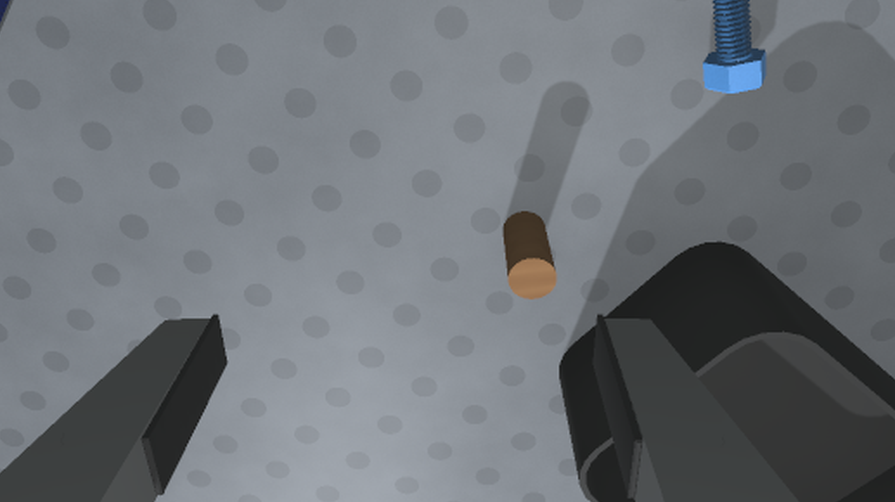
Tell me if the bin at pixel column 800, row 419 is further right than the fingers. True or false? True
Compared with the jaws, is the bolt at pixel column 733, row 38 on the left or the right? right
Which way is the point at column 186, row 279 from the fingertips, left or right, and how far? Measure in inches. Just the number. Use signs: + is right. -4
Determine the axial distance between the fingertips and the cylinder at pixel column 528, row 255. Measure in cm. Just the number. 12
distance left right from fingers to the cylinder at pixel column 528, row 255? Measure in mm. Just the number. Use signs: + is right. 33
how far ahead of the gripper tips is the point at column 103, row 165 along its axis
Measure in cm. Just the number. 15
